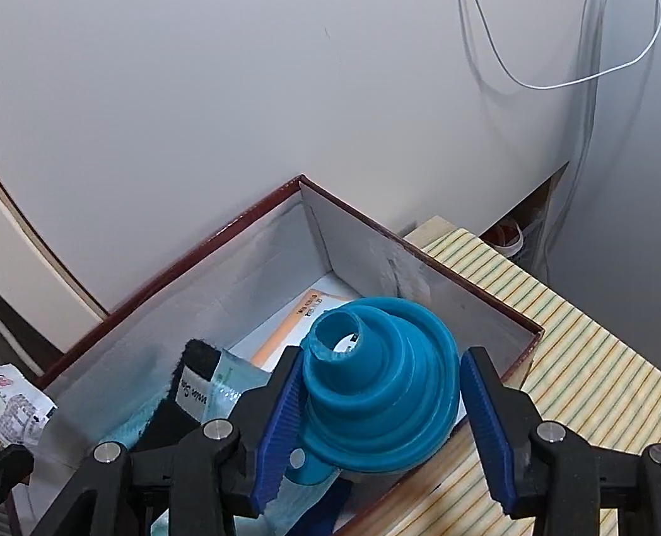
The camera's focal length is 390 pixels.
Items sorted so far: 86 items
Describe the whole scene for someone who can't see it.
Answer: A two-fingered black gripper with blue pads is positioned around a blue ridged, funnel-like object above an open box with a dark reddish rim. The box holds some packets and other items. Behind it is a plain pale surface, with a white cable hanging at the upper right.
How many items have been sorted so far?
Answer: 86 items
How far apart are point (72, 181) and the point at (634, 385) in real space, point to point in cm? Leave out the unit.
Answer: 37.0
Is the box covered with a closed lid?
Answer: No, it is open.
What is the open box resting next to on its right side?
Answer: The open box is next to a cream surface with thin coloured stripes.
